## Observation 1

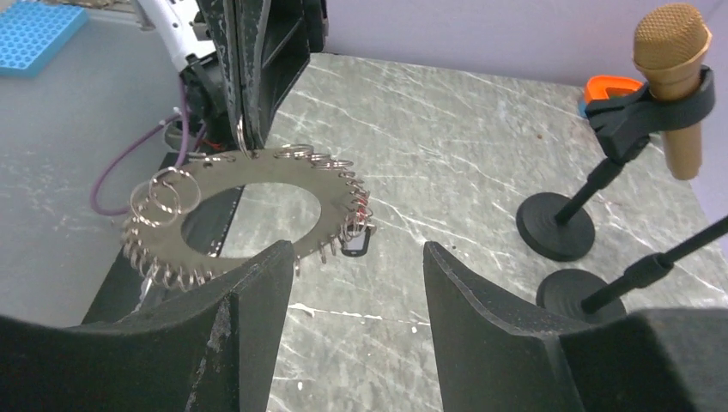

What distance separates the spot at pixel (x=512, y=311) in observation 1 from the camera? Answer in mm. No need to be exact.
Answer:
It's 78 millimeters away.
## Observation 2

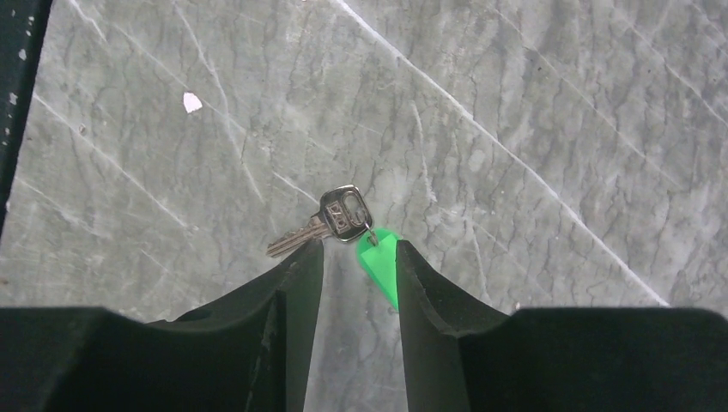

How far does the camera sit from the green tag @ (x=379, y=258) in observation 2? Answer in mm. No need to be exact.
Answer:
Looks like 175 millimeters.
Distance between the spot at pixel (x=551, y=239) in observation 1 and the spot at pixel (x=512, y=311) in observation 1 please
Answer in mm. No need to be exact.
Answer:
Close to 486 millimeters.
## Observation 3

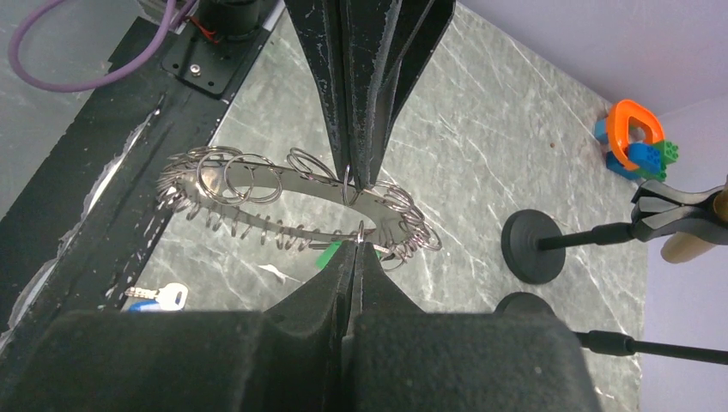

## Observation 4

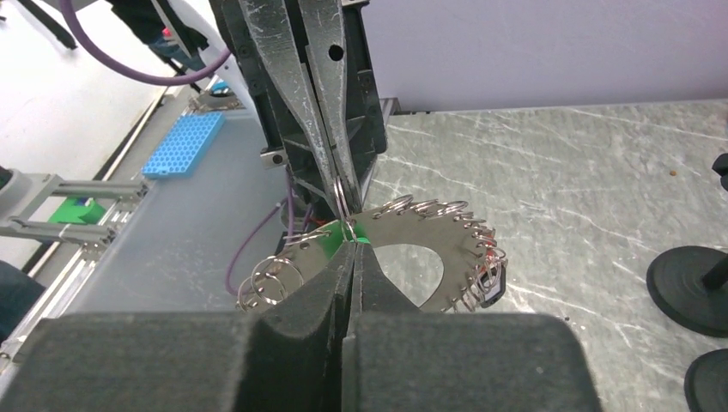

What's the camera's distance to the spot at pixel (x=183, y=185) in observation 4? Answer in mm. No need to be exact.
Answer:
The spot at pixel (x=183, y=185) in observation 4 sits about 792 millimeters away.
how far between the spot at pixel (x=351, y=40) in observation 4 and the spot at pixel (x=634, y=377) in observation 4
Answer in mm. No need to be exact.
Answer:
They're about 453 millimeters apart.
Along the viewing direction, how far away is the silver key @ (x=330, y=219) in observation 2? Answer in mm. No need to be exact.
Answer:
It's roughly 174 millimeters from the lens.
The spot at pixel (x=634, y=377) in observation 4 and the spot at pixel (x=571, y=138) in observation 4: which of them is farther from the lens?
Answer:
The spot at pixel (x=571, y=138) in observation 4 is deeper.
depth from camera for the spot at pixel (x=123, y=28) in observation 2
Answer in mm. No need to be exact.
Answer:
Roughly 168 millimeters.
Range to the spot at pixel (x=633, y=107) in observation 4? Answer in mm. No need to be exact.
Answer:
630 millimeters.
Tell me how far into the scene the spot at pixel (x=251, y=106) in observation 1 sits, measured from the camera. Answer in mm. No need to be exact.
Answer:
The camera is 171 millimeters from the spot at pixel (x=251, y=106) in observation 1.
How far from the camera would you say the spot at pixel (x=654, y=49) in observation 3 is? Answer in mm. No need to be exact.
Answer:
Depth: 622 millimeters.
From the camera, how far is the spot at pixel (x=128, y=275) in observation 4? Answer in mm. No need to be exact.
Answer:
Roughly 672 millimeters from the viewpoint.
